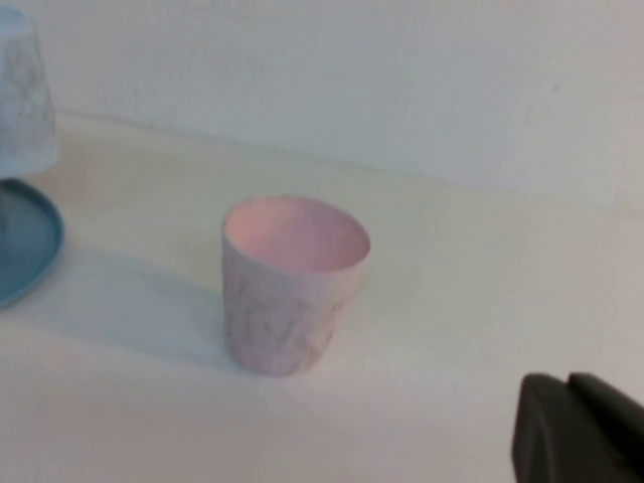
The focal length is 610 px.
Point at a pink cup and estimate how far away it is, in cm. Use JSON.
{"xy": [267, 277], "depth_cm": 28.2}
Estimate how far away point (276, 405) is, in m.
0.308
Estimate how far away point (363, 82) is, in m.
0.531
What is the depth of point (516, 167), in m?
0.554
